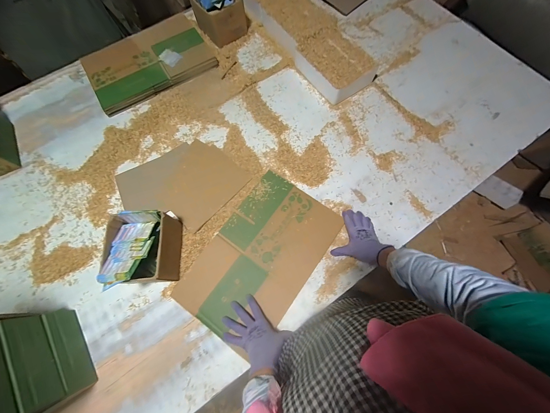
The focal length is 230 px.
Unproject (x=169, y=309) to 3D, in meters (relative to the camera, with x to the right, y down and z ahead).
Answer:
(-0.284, 0.275, 0.620)

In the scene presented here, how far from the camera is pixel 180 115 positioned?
81.2cm

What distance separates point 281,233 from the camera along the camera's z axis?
659 millimetres

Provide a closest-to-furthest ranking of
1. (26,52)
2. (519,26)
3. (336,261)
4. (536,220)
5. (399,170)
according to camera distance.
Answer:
(336,261)
(399,170)
(26,52)
(519,26)
(536,220)

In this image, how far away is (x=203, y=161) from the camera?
750 mm

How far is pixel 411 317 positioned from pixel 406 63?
0.977 meters

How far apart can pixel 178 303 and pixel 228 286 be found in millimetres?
141

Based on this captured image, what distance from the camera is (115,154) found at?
2.506ft

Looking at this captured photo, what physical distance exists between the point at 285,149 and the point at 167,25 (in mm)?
723

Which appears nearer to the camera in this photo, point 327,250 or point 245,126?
point 327,250

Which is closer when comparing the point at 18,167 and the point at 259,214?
the point at 259,214

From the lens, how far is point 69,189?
0.735 meters

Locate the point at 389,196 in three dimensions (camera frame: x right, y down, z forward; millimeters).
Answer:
(353, -31, 713)

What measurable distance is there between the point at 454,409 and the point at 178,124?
0.902 meters

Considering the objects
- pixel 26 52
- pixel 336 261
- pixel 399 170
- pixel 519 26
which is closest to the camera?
pixel 336 261

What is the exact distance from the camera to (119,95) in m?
0.810

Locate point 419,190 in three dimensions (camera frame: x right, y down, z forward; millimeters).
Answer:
(448, -49, 718)

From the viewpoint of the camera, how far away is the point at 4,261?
66.9 centimetres

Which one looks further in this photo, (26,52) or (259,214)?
(26,52)

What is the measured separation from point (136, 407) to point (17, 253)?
1.826 ft

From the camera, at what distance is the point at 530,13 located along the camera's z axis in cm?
116.6

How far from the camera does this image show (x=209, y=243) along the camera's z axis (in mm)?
663

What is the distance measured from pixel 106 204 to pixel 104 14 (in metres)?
0.747
